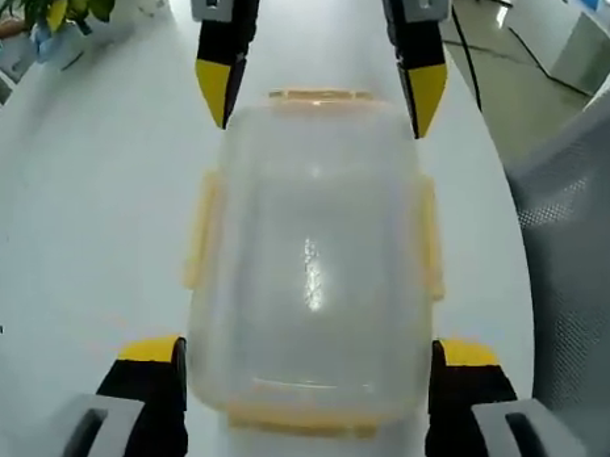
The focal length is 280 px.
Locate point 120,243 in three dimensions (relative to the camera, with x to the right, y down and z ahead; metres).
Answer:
(-0.170, 0.016, 0.216)

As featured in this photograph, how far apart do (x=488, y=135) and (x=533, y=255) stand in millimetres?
127

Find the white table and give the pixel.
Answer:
[66,230]

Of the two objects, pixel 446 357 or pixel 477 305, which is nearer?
pixel 446 357

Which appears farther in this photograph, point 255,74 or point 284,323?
point 255,74

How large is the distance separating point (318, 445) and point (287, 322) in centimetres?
9.7

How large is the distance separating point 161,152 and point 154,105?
0.275 ft

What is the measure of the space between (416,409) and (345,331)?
3.17 inches

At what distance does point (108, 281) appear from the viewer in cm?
20.4

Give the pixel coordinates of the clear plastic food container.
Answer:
[309, 269]

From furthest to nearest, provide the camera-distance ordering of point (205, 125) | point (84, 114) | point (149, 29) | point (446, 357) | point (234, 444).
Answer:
1. point (149, 29)
2. point (84, 114)
3. point (205, 125)
4. point (234, 444)
5. point (446, 357)

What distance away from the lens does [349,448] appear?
148 millimetres

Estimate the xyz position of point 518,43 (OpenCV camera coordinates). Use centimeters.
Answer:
(191.1, -162.0, 149.8)

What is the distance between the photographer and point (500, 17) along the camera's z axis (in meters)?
1.66

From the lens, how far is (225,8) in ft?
0.32

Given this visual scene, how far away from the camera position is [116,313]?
0.636 feet

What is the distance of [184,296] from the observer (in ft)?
0.64

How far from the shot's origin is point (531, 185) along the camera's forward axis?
7.62 inches

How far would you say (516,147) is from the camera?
1165mm
